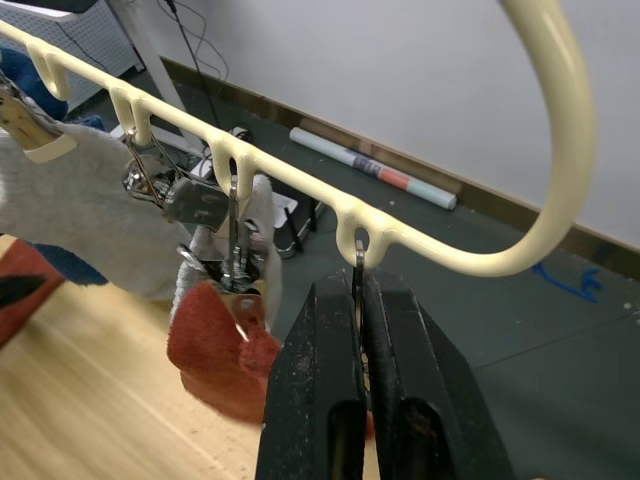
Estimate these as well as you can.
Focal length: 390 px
Input: What distance is there between the point at 446,184 and the point at 360,274 in inches? Digits only.
Output: 44.5
Input: What depth does the camera see the point at 446,184 at in inches? Digits only.
Output: 45.3
Input: Compute the norm of the vector from the point at 109,461 to the point at 471,213. [inches] Digits only.
Output: 42.3
Input: Depth to the point at 340,372, please. [inches] Digits only.
Output: 2.5
Input: Check: the point at 360,274 nearer than 3 in to camera?
Output: no
